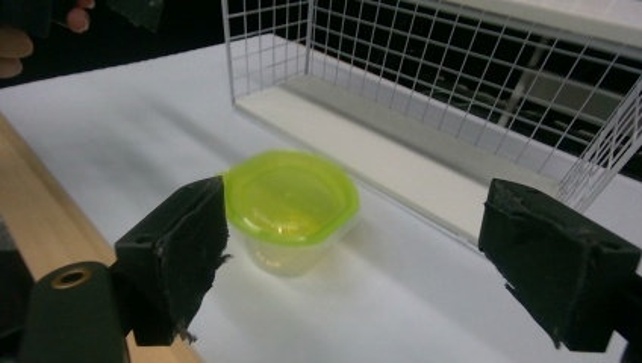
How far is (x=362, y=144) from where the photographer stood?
15.82 inches

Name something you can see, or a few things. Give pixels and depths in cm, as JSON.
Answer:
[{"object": "tub", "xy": [292, 198], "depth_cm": 26.2}]

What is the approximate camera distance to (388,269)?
28.2cm

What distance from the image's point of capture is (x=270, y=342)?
22.7 centimetres

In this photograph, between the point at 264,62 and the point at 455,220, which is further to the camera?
the point at 264,62

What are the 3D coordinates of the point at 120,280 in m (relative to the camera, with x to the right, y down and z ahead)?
(-0.040, 0.020, 0.065)

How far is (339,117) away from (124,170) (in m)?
0.265

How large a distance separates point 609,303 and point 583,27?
193 mm

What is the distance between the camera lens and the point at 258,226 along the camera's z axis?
0.767ft

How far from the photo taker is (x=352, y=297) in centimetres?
25.9

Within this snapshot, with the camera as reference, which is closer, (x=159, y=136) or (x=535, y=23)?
(x=535, y=23)

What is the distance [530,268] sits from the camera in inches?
3.02

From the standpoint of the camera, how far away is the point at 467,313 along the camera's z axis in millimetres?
257

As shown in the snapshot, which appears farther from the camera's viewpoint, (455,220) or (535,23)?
(455,220)

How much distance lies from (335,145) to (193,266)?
32.8 cm

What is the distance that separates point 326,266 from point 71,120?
1.219 feet

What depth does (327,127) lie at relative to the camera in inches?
16.73

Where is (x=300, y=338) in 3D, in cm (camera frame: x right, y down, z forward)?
(-1.4, 11.1, 23.1)
